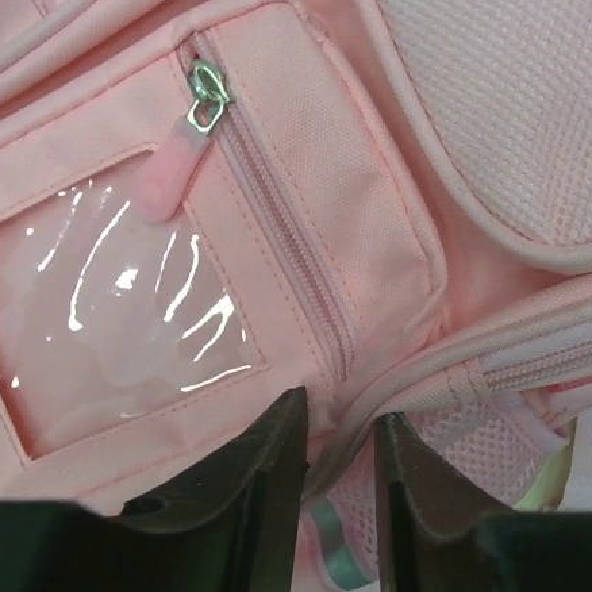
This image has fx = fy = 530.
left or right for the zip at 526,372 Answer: right
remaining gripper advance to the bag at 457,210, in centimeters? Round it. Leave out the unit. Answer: 4
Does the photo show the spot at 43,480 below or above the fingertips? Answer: below
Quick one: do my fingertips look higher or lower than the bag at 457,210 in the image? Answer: lower
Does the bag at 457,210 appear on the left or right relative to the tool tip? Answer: right
